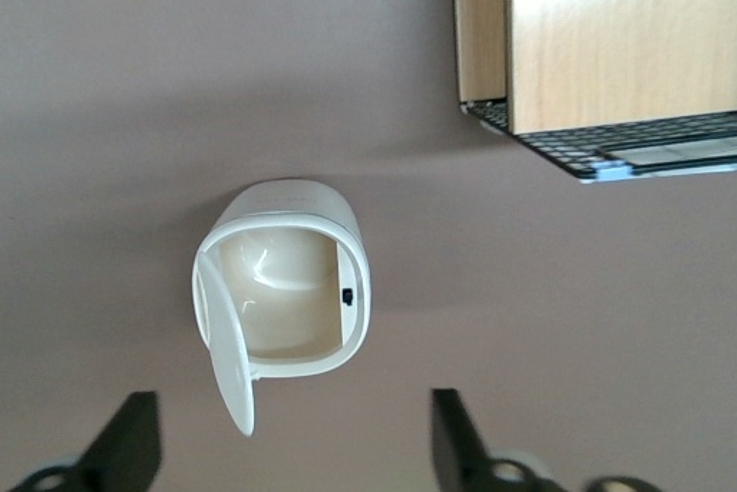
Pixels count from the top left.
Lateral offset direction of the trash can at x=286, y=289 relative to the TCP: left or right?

left

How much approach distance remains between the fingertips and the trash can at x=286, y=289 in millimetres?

383 mm

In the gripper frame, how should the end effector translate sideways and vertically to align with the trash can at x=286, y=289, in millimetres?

left: 40 mm, down: 81 mm

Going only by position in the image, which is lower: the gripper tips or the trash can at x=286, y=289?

the gripper tips

